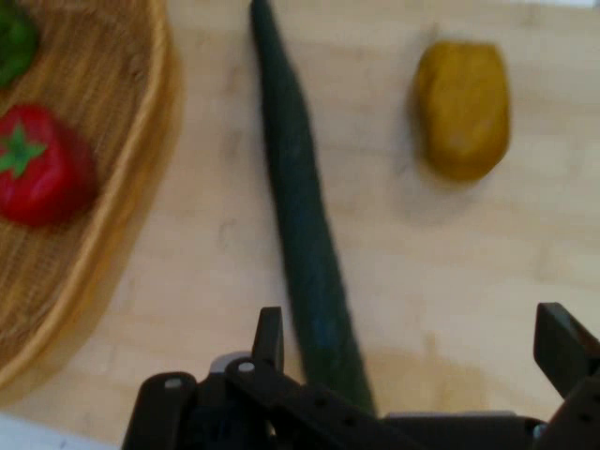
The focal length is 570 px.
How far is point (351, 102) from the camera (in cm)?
42.5
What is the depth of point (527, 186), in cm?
39.0
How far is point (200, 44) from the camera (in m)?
0.458
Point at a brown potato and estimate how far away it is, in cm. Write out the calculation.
Location: (462, 108)
Edges: (457, 41), (464, 184)
Apparent size = √((464 - 457)² + (184 - 41)²) = 143 px
Real size ≈ 9.3 cm
Depth = focal length · real size / apparent size = 570 · 9.3 / 143 = 37.1 cm
